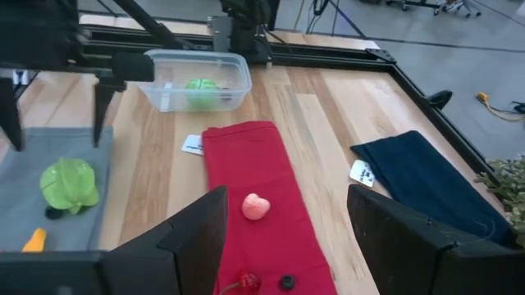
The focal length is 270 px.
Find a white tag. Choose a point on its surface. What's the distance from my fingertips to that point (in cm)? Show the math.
Where the fingertips would meet: at (289, 194), depth ≈ 10.9 cm
White tag: at (362, 174), depth ≈ 40.1 cm
Ahead = object depth − fingertip depth = 40.1 − 10.9 = 29.2 cm
Right of the fingertips ≈ 13.9 cm
Down from the fingertips ≈ 2.1 cm
Straight-line distance = √(ahead² + right² + down²) = √(29.2² + 13.9² + 2.1²) = 32.4 cm
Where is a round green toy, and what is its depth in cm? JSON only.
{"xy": [68, 188], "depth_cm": 27.2}
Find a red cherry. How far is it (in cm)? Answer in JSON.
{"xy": [248, 279], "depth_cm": 25.3}
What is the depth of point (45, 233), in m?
0.264
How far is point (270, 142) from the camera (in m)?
0.401
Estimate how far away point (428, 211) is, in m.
0.365
